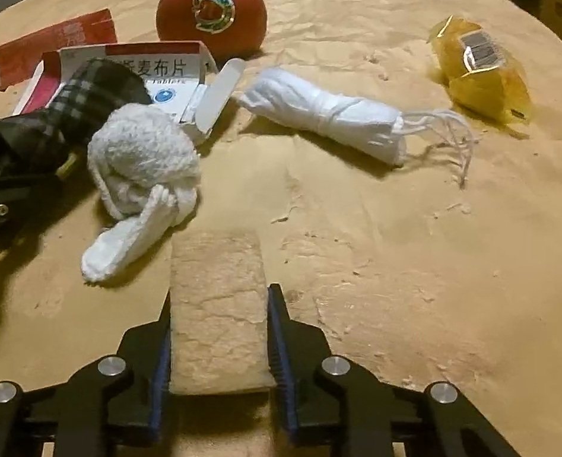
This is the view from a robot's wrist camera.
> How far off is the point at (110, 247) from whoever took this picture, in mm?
Approx. 120 millimetres
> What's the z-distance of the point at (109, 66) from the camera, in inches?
Approx. 5.4 inches
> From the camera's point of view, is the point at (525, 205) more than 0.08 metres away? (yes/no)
Yes
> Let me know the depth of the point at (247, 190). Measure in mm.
Approx. 148 millimetres
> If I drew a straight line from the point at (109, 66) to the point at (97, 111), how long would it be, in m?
Approx. 0.023 metres
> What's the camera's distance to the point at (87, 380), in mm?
Approx. 66 millimetres
